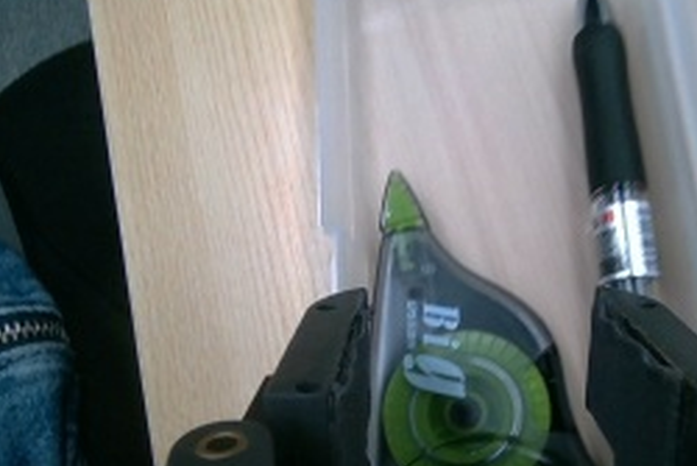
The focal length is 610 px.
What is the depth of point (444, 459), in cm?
9.1
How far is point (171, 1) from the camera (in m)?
0.167
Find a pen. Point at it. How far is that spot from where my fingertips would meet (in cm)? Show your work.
Where the fingertips would meet: at (476, 328), depth ≈ 11.2 cm
Pen: at (620, 207), depth ≈ 12.5 cm
Ahead = object depth - fingertip depth = 12.5 - 11.2 = 1.3 cm
Right of the fingertips ≈ 3.1 cm
Down from the fingertips ≈ -2.4 cm
Total distance = √(ahead² + right² + down²) = √(1.3² + 3.1² + (-2.4)²) = 4.1 cm
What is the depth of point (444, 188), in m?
0.141
